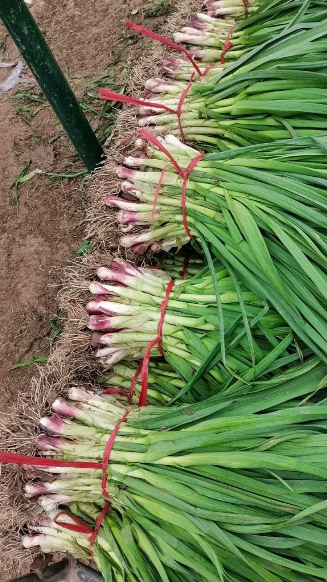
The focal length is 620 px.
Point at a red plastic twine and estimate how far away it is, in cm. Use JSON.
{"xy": [151, 345], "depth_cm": 81.6}
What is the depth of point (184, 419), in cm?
73.3
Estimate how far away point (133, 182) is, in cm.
88.4
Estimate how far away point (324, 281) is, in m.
0.711
